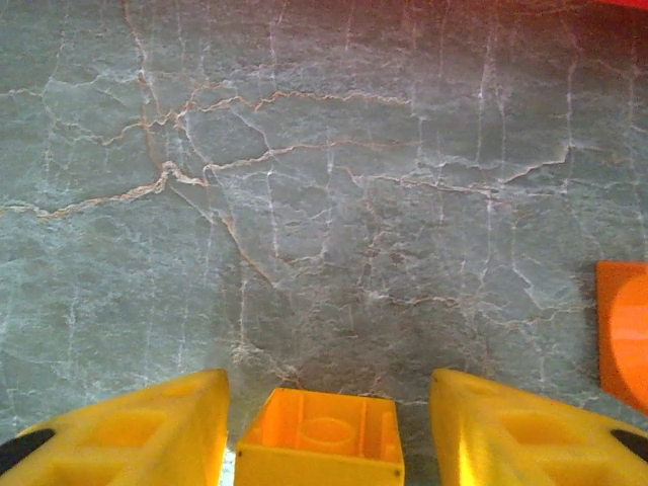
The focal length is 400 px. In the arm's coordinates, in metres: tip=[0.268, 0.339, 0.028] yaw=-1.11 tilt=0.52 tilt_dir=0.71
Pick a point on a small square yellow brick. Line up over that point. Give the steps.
Small square yellow brick: pixel (319, 446)
Where the gripper would land: (330, 385)
Error right in the image ≈ 0.000 m
Error up in the image ≈ -0.007 m
Image right, in the arm's axes = (cos(yaw), sin(yaw)) = (cos(-1.11), sin(-1.11)) = (0.445, -0.896)
Image up, in the arm's axes = (-sin(yaw), cos(yaw)) = (0.896, 0.445)
Move = error right × image right + error up × image up = 0.000 × (0.445, -0.896) + (-0.007) × (0.896, 0.445) = (-0.006, -0.003) m
Goal = tip + move = (0.268, 0.339) + (-0.006, -0.003) = (0.262, 0.336) m
Length of the move = √((-0.006)² + (-0.003)²) = 0.007 m
Lined up before moving (within 0.02 m)? 0.007 < 0.02, so yes
